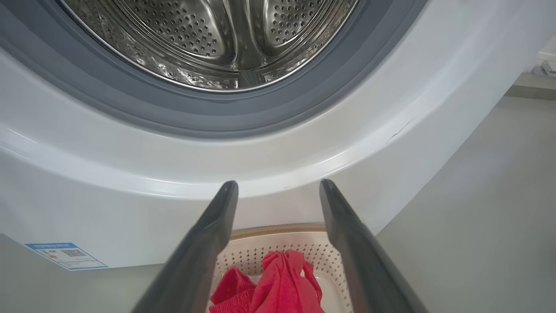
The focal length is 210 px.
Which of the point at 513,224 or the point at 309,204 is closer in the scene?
the point at 309,204

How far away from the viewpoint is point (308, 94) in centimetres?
19.2

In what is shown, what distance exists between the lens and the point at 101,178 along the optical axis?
214mm

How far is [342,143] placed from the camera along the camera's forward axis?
240mm

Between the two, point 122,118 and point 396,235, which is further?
point 396,235

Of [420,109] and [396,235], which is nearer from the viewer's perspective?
[420,109]

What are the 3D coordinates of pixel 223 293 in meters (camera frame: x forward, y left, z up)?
(0.308, 0.080, -0.210)

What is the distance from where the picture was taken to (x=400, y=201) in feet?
1.111

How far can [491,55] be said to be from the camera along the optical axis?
0.558 ft

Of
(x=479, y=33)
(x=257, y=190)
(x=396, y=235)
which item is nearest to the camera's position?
(x=479, y=33)

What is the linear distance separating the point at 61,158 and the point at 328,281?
42.2cm

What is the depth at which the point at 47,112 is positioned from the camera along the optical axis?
0.164 metres

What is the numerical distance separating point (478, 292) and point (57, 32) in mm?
732

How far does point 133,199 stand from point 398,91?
0.993ft

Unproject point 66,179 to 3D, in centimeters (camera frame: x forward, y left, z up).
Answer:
(19.8, 20.7, -2.7)

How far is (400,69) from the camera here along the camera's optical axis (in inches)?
7.35

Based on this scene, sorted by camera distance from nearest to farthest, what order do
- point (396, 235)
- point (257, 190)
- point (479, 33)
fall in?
point (479, 33) < point (257, 190) < point (396, 235)

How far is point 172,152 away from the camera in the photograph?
0.714 feet

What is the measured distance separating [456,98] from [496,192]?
644 millimetres

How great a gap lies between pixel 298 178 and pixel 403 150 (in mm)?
126

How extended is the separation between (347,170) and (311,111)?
9.1 centimetres

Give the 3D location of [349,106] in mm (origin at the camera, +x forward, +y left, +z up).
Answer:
(210, -71, 45)

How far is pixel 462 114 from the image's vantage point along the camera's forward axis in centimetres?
21.4
